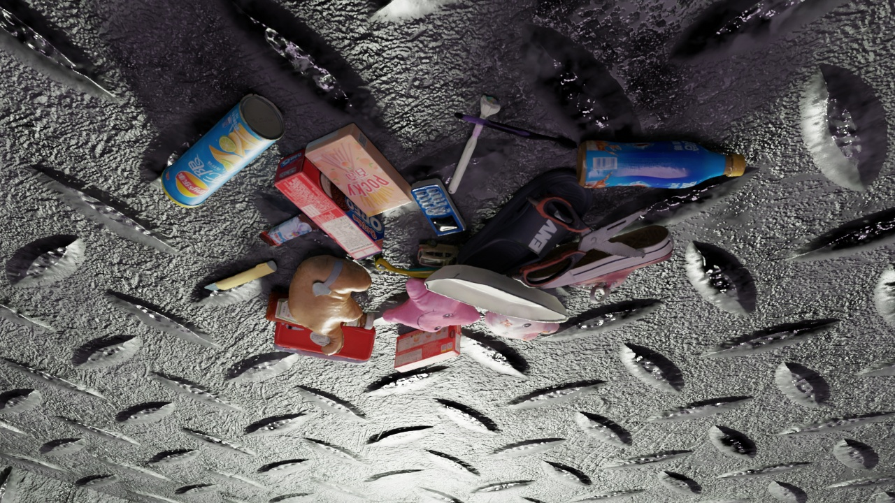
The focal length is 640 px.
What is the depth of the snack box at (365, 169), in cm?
94.9
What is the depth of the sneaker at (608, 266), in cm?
104.8
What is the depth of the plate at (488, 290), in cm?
106.7
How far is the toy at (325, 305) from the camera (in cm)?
117.0
